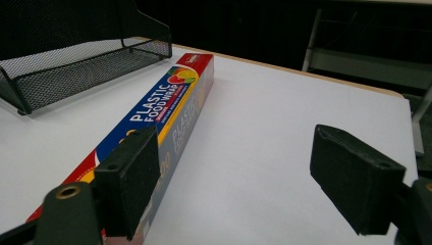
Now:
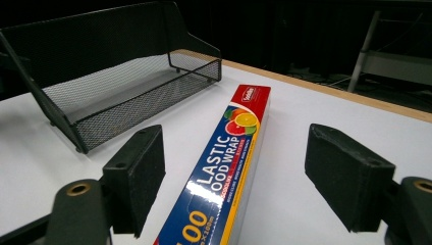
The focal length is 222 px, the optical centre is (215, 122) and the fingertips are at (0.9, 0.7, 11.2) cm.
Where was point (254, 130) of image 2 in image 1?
[192, 80]
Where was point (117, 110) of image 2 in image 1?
[63, 72]
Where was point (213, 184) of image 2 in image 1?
[151, 113]
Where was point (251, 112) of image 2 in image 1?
[192, 69]
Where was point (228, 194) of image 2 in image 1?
[163, 118]
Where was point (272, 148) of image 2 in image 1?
[214, 105]
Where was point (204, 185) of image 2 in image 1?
[142, 114]
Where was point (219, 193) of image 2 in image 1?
[155, 117]
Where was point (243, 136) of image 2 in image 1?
[182, 84]
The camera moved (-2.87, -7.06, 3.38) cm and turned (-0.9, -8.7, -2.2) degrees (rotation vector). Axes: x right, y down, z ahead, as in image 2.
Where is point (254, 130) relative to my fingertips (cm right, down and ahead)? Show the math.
In image 1: (192, 80)
Lens distortion: small
Corrected for the turn = (192, 80) rotated by (0.9, 8.7, 2.2) degrees = (227, 76)
Disparity in y = 76 - 130 = -54 px
Pixels from centre = 76 - 122 = -46 px
Depth = (focal length * move down - pixels from centre * move ahead) / disparity = (222 * (-7.06) - (-46) * 3.38) / (-54) = (-1567.32 - (-155.48)) / (-54) = -1411.84 / (-54) = 26.1 cm
Right of the camera = (x - centre x) * depth / focal length = (254 - 215) * 26.1 / 222 = 4.6 cm
Down from the camera = (y - centre y) * depth / focal length = (130 - 122) * 26.1 / 222 = 0.9 cm
From the fingertips = (right, down, depth) - fingertips = (4.6, 0.9, 26.1) - (0.9, 0.7, 11.2) = (3.7, 0.2, 14.9) cm
If I closed now, would that point be between the fingertips? no
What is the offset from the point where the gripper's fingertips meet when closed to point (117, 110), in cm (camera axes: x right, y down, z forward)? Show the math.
In image 1: (63, 72)
Lens distortion: small
Corrected for the turn = (63, 72) rotated by (0.9, 8.7, 2.2) degrees = (110, 68)
Disparity in y = 68 - 110 = -42 px
Pixels from centre = 68 - 122 = -54 px
Depth = (focal length * move down - pixels from centre * move ahead) / disparity = (222 * (-7.06) - (-54) * 3.38) / (-42) = (-1567.32 - (-182.52)) / (-42) = -1384.8 / (-42) = 33.0 cm
Right of the camera = (x - centre x) * depth / focal length = (117 - 215) * 33.0 / 222 = -14.6 cm
Down from the camera = (y - centre y) * depth / focal length = (110 - 122) * 33.0 / 222 = -1.8 cm
From the fingertips = (right, down, depth) - fingertips = (-14.6, -1.8, 33.0) - (0.9, 0.7, 11.2) = (-15.5, -2.5, 21.8) cm
If I closed now, would that point be between the fingertips? no
